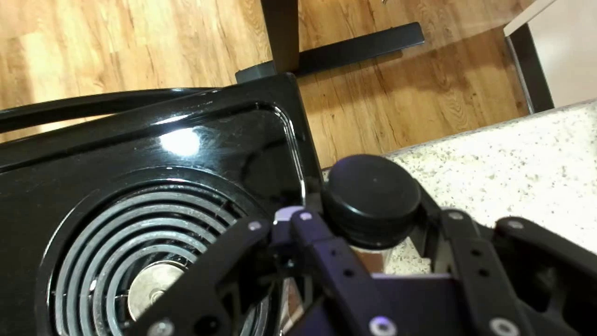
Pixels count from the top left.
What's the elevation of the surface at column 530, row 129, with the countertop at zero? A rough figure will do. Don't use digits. zero inches
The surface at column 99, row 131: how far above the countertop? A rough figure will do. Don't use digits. three inches
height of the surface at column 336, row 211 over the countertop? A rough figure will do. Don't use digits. nine inches
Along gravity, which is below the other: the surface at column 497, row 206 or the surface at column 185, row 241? the surface at column 497, row 206
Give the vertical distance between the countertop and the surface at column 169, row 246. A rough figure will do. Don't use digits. three inches
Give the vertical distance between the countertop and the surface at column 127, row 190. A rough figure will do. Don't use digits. three inches
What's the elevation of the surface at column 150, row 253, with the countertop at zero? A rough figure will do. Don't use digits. three inches
